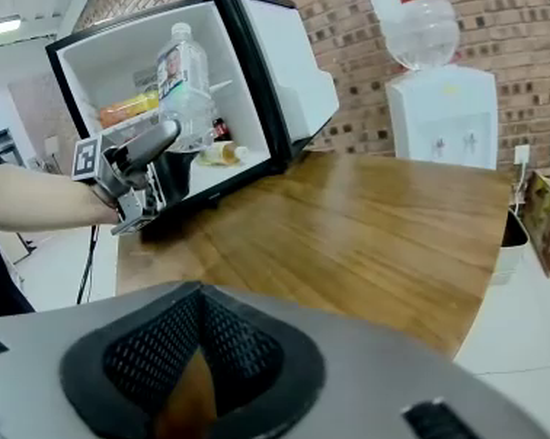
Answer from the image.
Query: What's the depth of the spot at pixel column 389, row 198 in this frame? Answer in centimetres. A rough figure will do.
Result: Its depth is about 39 centimetres.
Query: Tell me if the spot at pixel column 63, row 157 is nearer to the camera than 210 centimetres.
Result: no
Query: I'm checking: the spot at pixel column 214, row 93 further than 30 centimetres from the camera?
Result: yes
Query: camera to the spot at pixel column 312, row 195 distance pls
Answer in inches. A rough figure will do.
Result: Its depth is about 18 inches.
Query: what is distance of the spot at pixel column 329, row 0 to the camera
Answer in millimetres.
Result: It's about 763 millimetres away.
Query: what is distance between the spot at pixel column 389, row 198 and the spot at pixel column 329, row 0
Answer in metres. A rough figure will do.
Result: Somewhere around 1.04 metres.
